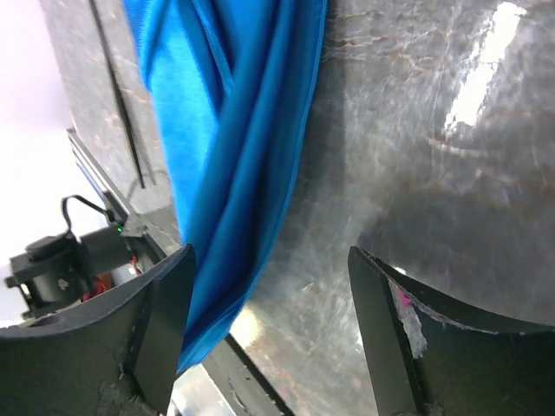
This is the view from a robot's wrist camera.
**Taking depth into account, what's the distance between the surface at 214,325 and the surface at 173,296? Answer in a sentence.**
I'd say 6.1 cm.

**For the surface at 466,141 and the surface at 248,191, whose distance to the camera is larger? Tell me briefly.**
The surface at 248,191, I'd say.

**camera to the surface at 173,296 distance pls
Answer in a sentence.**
That's 11.7 cm.

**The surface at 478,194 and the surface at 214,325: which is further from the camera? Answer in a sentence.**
The surface at 214,325 is more distant.

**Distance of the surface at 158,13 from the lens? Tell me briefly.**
Around 16.6 cm.

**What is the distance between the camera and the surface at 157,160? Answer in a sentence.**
It's about 32.0 cm away.

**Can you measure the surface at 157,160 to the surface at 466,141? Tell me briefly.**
roughly 27.7 cm

